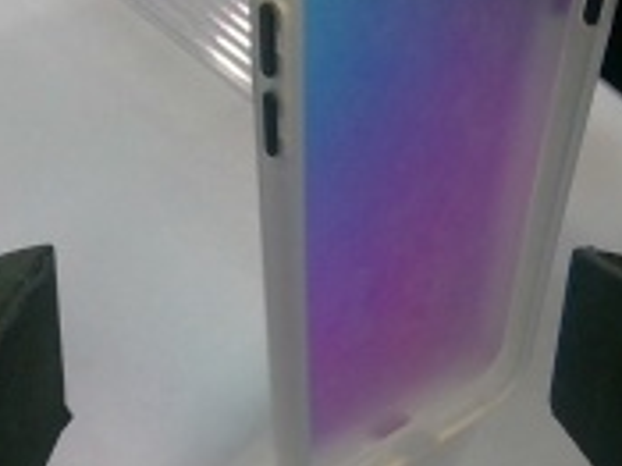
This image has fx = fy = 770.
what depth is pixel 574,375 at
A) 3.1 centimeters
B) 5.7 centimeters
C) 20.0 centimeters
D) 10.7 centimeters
D
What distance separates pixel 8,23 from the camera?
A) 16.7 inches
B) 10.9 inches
B
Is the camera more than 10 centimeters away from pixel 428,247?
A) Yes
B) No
A
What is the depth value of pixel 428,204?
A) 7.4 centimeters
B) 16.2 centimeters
B
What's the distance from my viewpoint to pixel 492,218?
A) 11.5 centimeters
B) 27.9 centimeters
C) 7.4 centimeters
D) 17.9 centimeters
D
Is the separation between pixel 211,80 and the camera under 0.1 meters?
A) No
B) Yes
A
